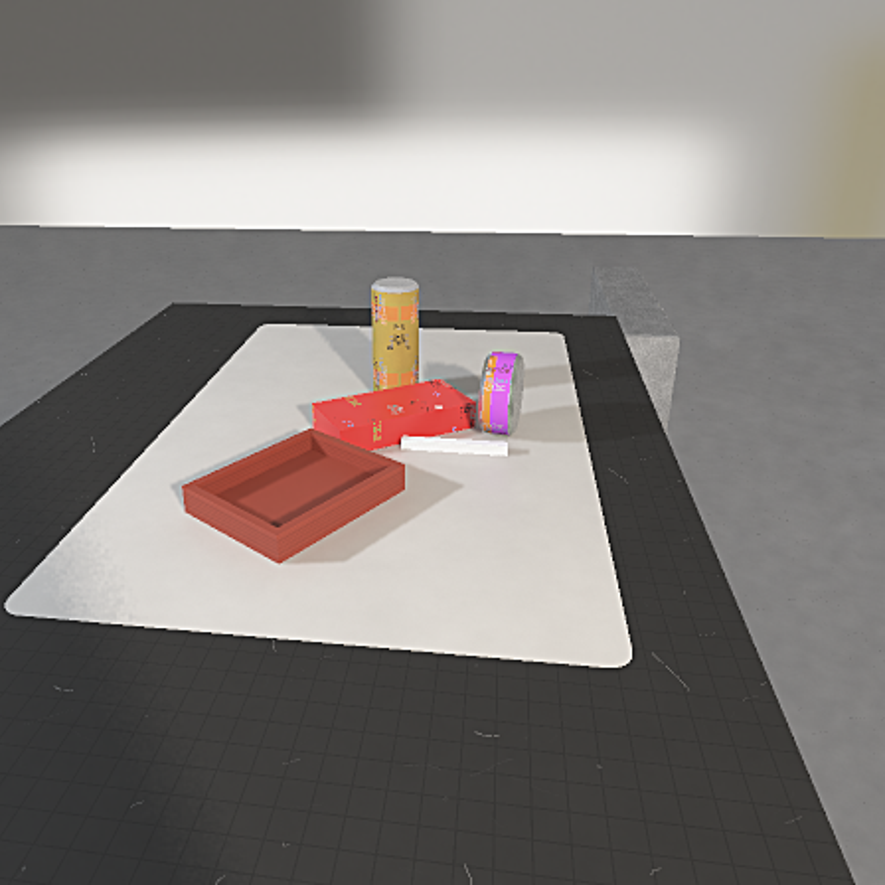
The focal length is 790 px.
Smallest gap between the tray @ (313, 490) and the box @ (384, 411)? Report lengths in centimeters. 1
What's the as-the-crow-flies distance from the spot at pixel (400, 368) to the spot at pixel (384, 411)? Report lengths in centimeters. 10
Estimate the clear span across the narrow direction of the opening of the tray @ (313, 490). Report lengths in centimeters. 11
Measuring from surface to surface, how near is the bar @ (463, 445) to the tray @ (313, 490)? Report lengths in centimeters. 6
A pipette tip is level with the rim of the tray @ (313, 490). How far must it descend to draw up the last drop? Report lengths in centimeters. 2
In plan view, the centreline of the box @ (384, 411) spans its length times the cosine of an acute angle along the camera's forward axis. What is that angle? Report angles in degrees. 60
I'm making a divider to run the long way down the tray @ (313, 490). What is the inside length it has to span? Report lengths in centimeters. 14
